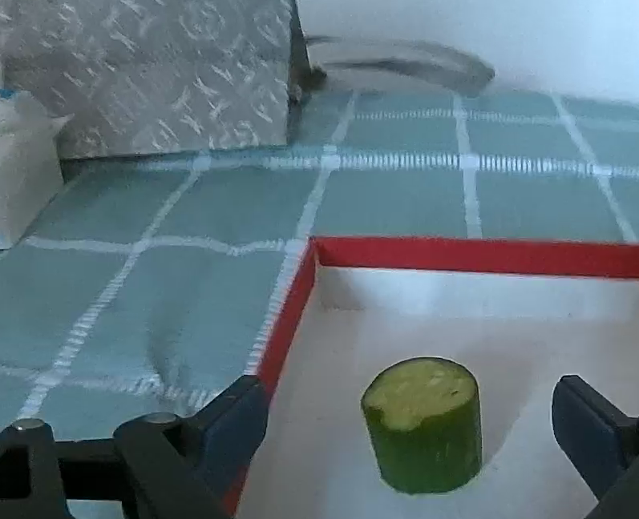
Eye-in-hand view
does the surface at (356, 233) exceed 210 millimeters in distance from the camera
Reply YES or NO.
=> YES
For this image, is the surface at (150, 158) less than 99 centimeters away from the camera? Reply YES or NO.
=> YES
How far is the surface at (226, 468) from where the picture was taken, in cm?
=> about 11.2 centimeters
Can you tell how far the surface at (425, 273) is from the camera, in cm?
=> about 24.4 centimeters
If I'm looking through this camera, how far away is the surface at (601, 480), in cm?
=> about 10.1 centimeters
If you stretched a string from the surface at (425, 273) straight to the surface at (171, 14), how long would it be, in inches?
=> about 10.3 inches
